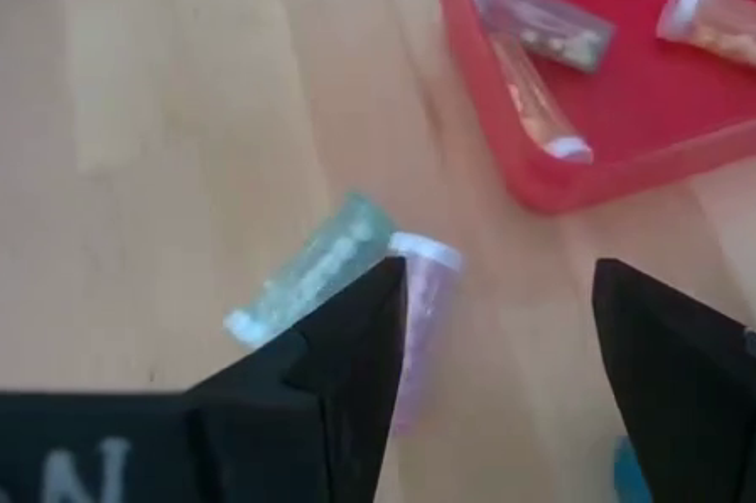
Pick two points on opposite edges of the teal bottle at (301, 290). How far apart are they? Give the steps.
Physical size: about 6.5 cm
Edge pixels: (246, 345), (382, 211)
Size in the image = sqrt((382 - 246)^2 + (345 - 211)^2) = 191 px
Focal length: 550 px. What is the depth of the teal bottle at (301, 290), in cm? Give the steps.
Depth = focal length * physical size / size in the image = 550 * 6.5 / 191 = 18.7 cm
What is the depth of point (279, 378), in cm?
6.2
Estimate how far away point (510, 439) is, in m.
0.186
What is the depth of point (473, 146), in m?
0.226
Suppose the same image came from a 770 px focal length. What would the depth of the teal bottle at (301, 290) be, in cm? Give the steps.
Depth = focal length * physical size / size in the image = 770 * 6.5 / 191 = 26.2 cm
